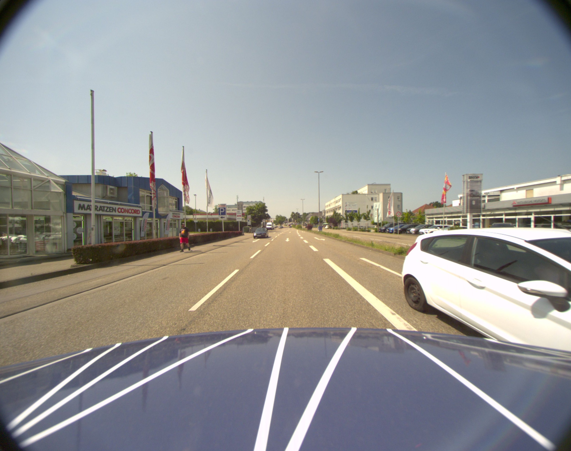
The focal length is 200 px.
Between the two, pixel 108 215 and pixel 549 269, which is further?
pixel 108 215

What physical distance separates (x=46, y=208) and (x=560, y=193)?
48.1 meters

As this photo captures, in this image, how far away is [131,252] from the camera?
386 inches

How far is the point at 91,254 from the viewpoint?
307 inches

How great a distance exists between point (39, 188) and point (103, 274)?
9478mm

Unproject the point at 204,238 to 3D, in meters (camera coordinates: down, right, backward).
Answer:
(0.94, -7.52, -18.25)

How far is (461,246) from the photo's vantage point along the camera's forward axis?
9.11 feet

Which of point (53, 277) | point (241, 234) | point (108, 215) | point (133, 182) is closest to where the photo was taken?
point (53, 277)

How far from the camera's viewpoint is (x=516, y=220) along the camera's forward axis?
22.7 m

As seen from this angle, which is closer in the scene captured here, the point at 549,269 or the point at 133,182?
the point at 549,269

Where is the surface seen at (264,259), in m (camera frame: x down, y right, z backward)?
(1.59, -1.09, -10.04)

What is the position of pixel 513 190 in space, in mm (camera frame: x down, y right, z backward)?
(-5136, 31003, -27368)

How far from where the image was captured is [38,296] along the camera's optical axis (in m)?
5.17

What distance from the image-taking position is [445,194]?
69.7ft

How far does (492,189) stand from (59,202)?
1921 inches

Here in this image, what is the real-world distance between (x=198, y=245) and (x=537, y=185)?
130ft

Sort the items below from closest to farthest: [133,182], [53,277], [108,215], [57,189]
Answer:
[53,277], [57,189], [108,215], [133,182]

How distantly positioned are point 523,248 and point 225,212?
24992mm

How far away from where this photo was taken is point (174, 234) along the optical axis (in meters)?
27.2

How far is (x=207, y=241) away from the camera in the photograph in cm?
1900

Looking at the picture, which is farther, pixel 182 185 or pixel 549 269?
pixel 182 185

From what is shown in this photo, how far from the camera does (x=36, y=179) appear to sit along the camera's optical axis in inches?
453

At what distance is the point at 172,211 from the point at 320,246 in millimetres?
21134
